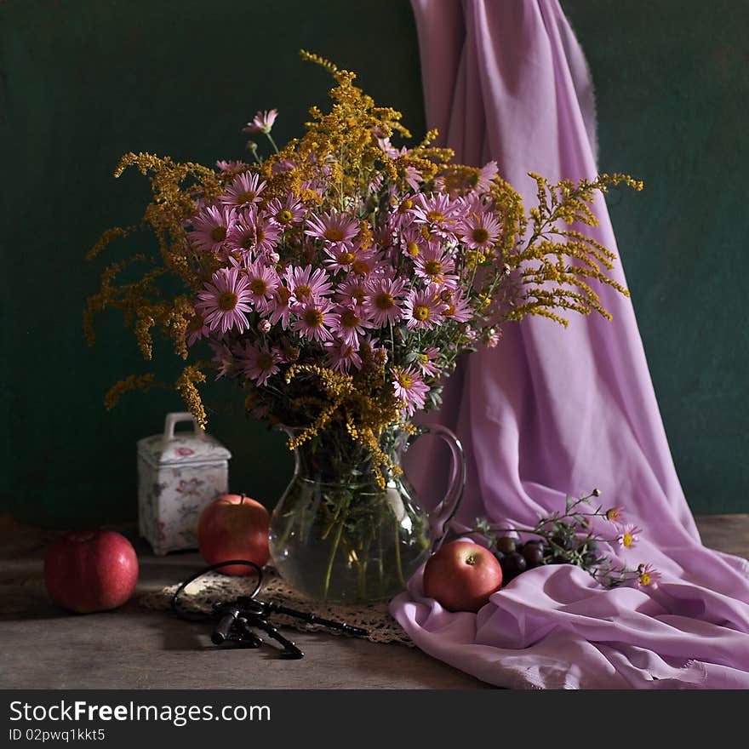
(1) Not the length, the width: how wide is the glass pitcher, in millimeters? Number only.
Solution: 157
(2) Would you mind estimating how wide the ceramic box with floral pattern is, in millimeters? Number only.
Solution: 83
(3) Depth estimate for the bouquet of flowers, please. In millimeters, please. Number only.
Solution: 1068
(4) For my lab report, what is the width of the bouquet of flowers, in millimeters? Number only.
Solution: 393
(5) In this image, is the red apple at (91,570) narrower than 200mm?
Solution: yep
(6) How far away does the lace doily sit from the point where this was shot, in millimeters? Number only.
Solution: 1194
